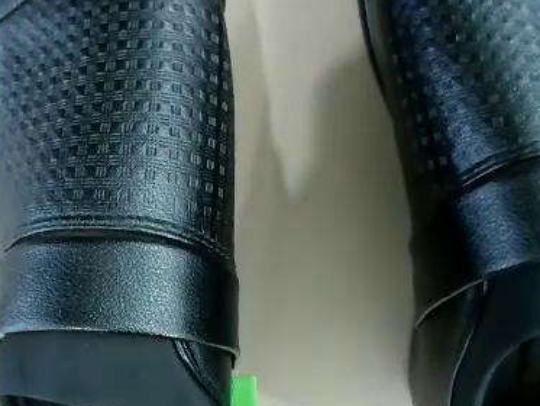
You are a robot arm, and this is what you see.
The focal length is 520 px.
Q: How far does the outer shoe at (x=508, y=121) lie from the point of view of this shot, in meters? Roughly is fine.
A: 0.12
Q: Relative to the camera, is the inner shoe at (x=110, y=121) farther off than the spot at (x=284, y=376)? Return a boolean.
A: false
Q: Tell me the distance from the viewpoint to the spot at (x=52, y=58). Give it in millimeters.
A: 134
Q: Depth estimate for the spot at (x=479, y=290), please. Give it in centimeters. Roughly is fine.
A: 11
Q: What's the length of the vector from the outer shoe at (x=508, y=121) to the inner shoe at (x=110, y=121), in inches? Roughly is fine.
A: 4
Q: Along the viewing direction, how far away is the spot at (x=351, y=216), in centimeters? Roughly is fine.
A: 20
